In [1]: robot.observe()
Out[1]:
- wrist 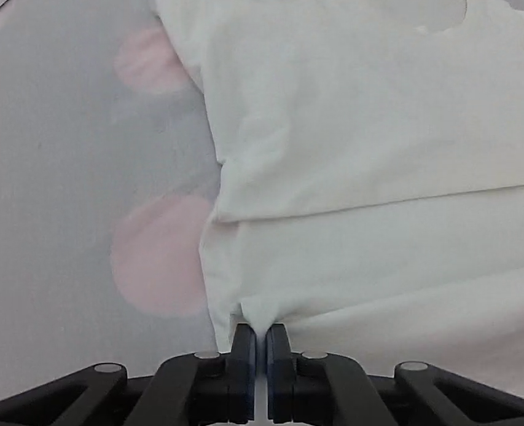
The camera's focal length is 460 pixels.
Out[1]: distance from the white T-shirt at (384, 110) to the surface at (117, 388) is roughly 291 mm
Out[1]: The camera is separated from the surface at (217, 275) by 244 mm.
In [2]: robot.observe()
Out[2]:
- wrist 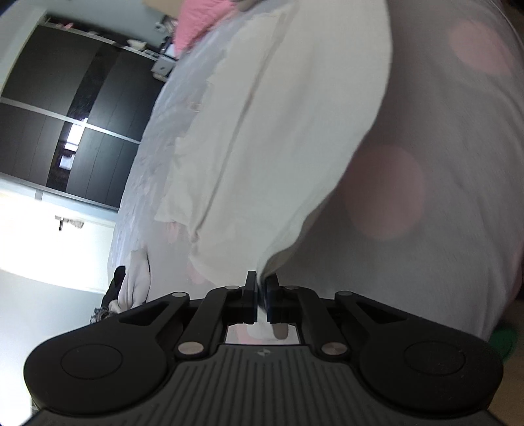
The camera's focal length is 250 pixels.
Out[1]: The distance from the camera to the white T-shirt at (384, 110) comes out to 327 mm.
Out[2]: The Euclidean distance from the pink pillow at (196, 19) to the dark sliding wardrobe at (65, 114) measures 1841 mm.
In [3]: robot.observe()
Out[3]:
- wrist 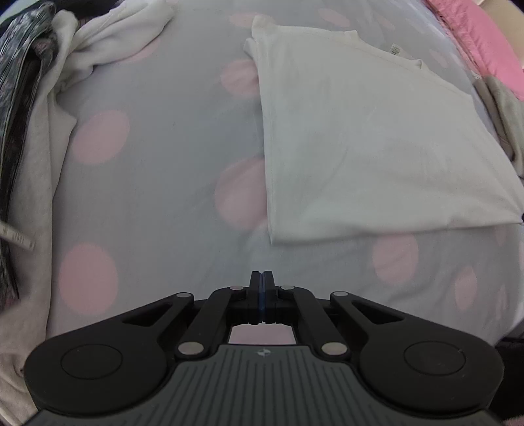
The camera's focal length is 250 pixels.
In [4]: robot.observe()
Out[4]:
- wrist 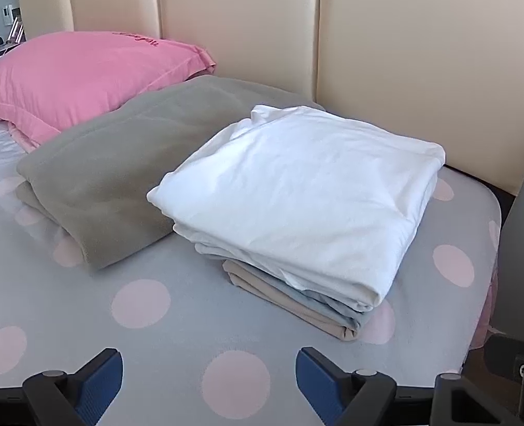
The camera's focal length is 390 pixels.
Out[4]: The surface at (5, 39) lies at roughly 1609 mm from the camera.
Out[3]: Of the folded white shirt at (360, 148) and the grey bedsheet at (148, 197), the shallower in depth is the grey bedsheet.
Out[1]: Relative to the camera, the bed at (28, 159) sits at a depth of 256 mm.
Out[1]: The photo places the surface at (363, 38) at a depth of 370 mm.
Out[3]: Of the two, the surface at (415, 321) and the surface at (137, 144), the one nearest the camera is the surface at (415, 321).
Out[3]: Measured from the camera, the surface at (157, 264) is 201 mm away.
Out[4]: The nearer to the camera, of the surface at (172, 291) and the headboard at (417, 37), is the surface at (172, 291).
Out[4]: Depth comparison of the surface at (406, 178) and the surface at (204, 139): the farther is the surface at (204, 139).
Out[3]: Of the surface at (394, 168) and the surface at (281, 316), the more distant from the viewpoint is the surface at (394, 168).
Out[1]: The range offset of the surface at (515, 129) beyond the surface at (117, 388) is 273 mm.
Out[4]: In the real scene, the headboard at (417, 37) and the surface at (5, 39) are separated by 2006 mm, point to point.
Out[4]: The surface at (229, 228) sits 356 mm from the camera.
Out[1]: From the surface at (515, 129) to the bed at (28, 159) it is 387 mm.
